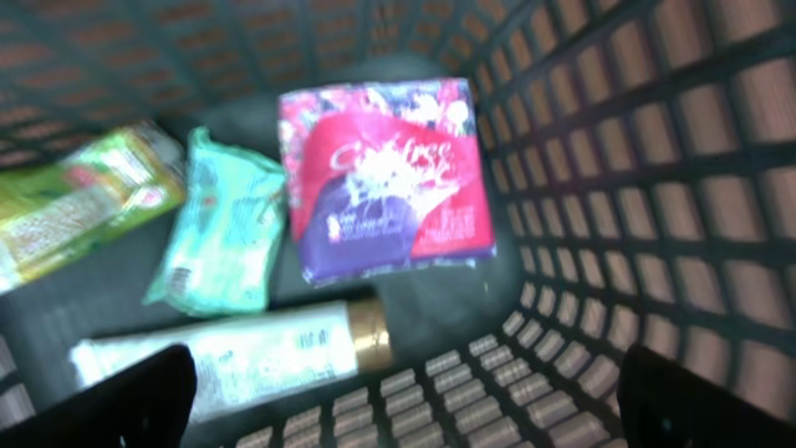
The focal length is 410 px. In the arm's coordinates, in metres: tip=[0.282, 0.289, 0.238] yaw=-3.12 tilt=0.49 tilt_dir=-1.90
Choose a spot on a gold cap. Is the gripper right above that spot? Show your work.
Gold cap: at (366, 311)
Going straight down, the gripper lands at: (351, 279)
Offset right in the picture ≈ 0.011 m
Offset up in the picture ≈ -0.024 m
Picture right, in the arm's axes = (cos(yaw), sin(yaw)) = (cos(-3.12), sin(-3.12)) = (-1.000, -0.022)
Picture up, in the arm's axes = (-sin(yaw), cos(yaw)) = (0.022, -1.000)
Move = offset right · picture right + offset up · picture up = 0.011 · (-1.000, -0.022) + (-0.024) · (0.022, -1.000) = (-0.012, 0.024) m
New position = tip + move = (0.282, 0.289) + (-0.012, 0.024) = (0.270, 0.313) m
Length of the move = √((-0.012)² + 0.024²) = 0.027 m
Lined up (within 0.02 m)? 0.027 ≥ 0.02, so no
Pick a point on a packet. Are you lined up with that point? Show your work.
Packet: at (212, 280)
Going straight down, the gripper lands at: (351, 279)
Offset right in the picture ≈ -0.093 m
Offset up in the picture ≈ -0.004 m
Picture right, in the arm's axes = (cos(yaw), sin(yaw)) = (cos(-3.12), sin(-3.12)) = (-1.000, -0.022)
Picture up, in the arm's axes = (-sin(yaw), cos(yaw)) = (0.022, -1.000)
Move = offset right · picture right + offset up · picture up = -0.093 · (-1.000, -0.022) + (-0.004) · (0.022, -1.000) = (0.093, 0.006) m
New position = tip + move = (0.282, 0.289) + (0.093, 0.006) = (0.375, 0.295) m
Length of the move = √(0.093² + 0.006²) = 0.093 m
Lined up (within 0.02 m)? 0.093 ≥ 0.02, so no
